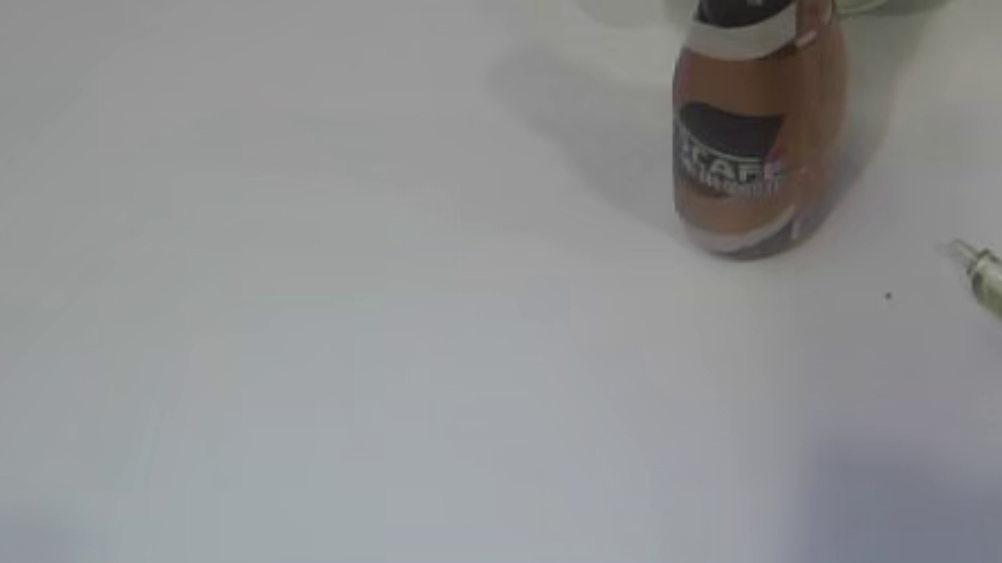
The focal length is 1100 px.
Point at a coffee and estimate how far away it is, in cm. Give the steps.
Location: (758, 104)
Endpoints: (673, 83), (845, 88)
Span in the image = √((845 - 673)² + (88 - 83)²) = 172 px
Real span ≈ 5.6 cm
Depth = focal length × real span / span in the image = 1100 × 5.6 / 172 = 35.8 cm
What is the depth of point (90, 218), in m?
0.48
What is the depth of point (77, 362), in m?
0.46
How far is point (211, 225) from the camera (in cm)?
47.4
